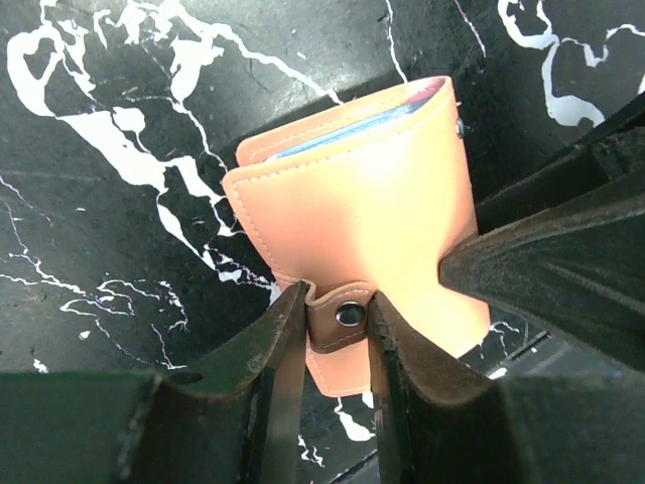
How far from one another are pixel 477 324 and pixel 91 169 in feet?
0.477

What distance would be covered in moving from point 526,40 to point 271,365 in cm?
14.4

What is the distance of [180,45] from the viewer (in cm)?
12.3

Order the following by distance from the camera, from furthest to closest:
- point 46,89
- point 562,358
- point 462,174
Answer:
point 562,358 → point 462,174 → point 46,89

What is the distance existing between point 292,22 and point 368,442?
0.186 m

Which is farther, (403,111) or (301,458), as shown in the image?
(301,458)

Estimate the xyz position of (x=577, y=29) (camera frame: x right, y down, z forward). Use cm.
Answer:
(9.5, -7.9, 15.6)

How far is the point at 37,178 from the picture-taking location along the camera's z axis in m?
0.126

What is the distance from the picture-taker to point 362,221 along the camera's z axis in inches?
5.31

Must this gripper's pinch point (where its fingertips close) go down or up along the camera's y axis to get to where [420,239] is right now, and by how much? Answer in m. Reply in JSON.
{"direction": "up", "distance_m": 0.020}

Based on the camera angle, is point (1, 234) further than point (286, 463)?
Yes

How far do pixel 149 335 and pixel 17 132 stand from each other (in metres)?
0.075

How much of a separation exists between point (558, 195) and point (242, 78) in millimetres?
110

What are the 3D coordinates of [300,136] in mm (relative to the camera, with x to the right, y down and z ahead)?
(-6, -32, 135)

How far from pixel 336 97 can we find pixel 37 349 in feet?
0.419

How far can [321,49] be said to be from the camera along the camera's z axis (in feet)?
0.440

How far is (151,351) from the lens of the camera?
0.158m

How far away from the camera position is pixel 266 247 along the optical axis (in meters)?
0.140

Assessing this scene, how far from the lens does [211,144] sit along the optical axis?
13.6 cm

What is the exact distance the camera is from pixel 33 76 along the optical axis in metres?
0.117

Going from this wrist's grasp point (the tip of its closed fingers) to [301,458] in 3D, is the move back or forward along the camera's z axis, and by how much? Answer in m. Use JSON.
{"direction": "forward", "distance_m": 0.054}

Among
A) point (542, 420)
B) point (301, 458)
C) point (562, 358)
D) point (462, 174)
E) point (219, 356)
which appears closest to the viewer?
point (542, 420)

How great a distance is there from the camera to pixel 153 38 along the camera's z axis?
121 millimetres

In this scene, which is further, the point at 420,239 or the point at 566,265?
the point at 420,239

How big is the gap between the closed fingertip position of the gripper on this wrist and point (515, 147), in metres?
0.093

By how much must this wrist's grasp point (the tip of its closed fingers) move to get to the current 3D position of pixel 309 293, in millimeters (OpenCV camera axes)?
(-9, -2, -7)

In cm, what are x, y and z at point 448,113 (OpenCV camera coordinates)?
(3.9, -3.9, 13.1)
